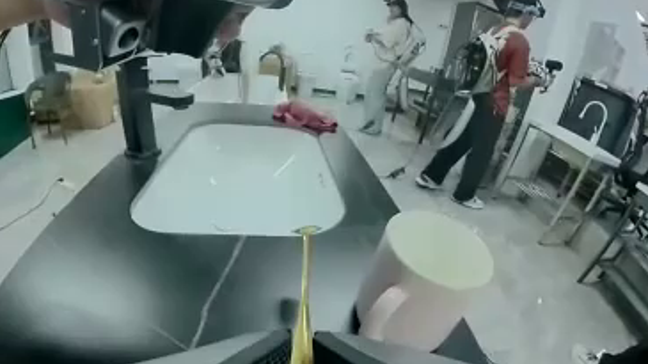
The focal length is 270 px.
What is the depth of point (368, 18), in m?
4.07
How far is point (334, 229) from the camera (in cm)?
33.1
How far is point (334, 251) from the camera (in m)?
0.30
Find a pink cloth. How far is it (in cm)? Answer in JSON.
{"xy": [292, 112], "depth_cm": 67.1}
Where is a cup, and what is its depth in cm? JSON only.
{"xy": [430, 269], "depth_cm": 15.8}
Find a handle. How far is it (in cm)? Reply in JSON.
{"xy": [395, 297], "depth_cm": 15.2}
